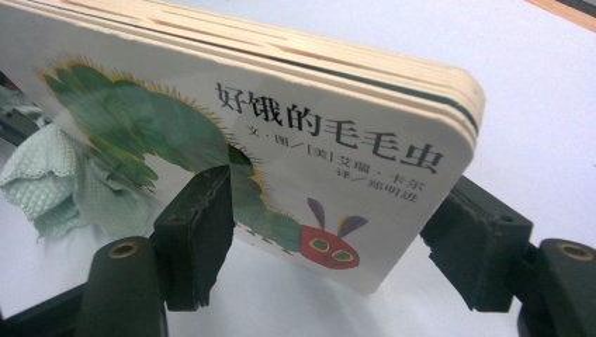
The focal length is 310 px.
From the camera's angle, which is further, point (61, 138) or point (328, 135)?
point (61, 138)

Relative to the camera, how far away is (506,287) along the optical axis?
0.070m

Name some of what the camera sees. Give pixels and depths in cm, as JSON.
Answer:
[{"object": "thick board book", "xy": [338, 141], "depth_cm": 6.3}, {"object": "cloth", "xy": [49, 183], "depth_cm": 16.8}]

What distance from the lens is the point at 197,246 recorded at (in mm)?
68

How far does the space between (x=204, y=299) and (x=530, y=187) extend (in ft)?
0.655

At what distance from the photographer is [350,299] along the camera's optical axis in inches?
6.01

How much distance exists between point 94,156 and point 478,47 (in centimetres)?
30.9

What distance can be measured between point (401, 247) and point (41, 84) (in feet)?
0.472

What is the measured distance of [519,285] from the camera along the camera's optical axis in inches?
2.60

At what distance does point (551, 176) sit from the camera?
0.619 ft

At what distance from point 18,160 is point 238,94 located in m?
0.171

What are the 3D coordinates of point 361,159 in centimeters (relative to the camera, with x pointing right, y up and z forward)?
(1.3, 0.2, 6.0)

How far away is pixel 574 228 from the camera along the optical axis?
16.9cm

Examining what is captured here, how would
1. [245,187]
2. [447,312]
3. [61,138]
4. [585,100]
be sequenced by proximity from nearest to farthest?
[245,187], [447,312], [61,138], [585,100]

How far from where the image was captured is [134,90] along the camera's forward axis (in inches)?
3.09

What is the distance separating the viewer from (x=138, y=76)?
0.072 m

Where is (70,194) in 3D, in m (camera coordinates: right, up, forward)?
(-0.131, -0.015, 0.176)

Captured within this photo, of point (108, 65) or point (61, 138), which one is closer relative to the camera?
point (108, 65)
